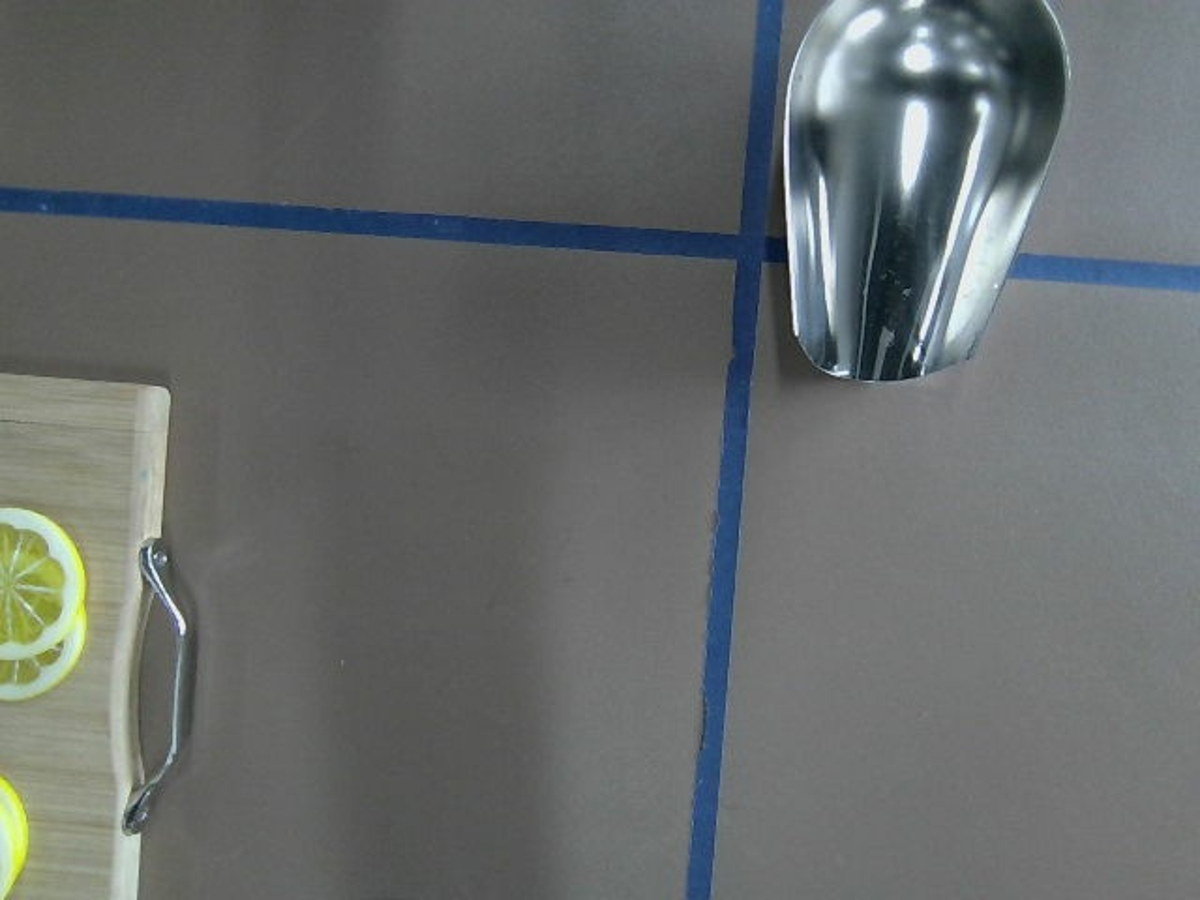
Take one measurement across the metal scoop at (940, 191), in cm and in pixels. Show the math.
Actual size ≈ 9.1 cm
Endpoints: (784, 191), (1041, 191)
Size in pixels = 1041 − 784 = 257 px
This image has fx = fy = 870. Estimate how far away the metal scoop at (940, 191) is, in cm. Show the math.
Depth = focal length × actual size / size in pixels = 870 × 9.1 / 257 = 30.8 cm
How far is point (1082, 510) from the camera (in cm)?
33.9
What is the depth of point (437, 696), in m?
0.350
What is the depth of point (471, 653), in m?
0.349
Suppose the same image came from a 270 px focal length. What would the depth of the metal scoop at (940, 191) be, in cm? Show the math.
Depth = focal length × actual size / size in pixels = 270 × 9.1 / 257 = 9.6 cm
